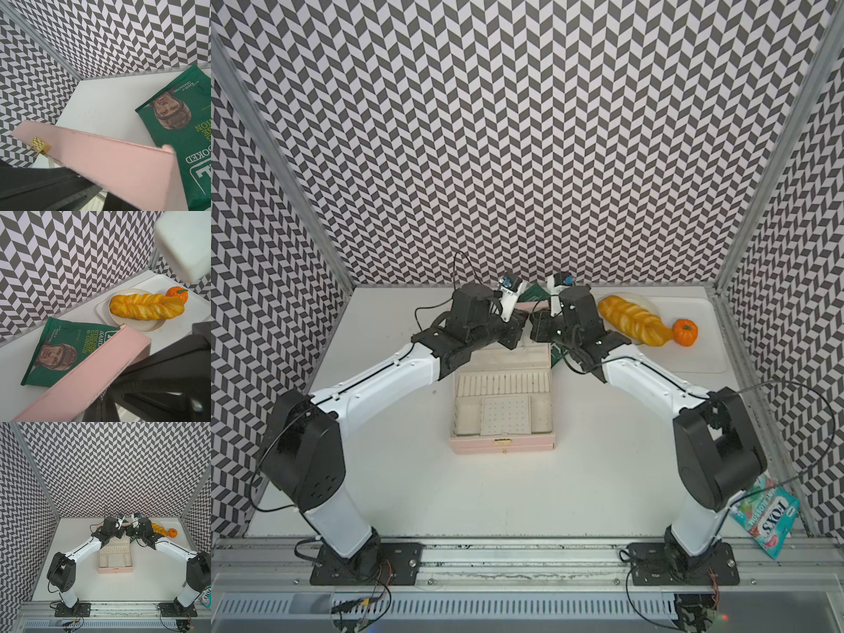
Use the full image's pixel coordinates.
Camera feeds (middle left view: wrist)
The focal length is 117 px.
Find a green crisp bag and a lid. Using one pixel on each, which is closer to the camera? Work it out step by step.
Green crisp bag: pixel (61, 353), depth ≈ 32.8 cm
Lid: pixel (88, 371), depth ≈ 8.9 cm
Depths: 8.9 < 32.8
Closer: lid
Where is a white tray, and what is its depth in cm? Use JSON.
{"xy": [199, 306], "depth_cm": 44.0}
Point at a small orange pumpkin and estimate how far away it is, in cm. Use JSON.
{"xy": [177, 294], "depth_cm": 40.3}
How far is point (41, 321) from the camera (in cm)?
41.9
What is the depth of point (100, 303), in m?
0.47
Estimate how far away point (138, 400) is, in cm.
9.4
